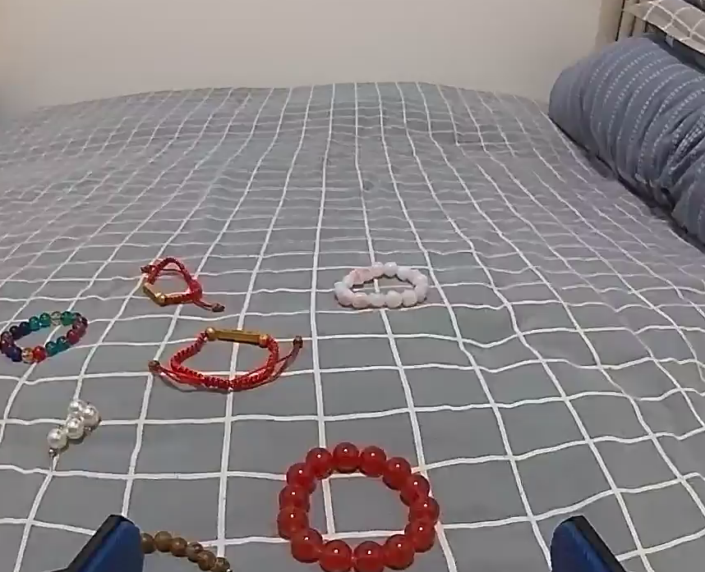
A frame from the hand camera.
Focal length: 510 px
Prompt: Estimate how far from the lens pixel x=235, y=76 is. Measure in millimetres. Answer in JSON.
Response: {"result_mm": 1155}

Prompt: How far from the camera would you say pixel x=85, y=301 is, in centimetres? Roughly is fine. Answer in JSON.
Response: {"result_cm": 37}

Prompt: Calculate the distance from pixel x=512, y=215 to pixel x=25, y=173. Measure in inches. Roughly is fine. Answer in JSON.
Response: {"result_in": 33}

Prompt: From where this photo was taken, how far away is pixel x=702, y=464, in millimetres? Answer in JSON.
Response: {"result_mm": 230}

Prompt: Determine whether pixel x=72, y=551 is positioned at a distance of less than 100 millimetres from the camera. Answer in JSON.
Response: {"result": false}

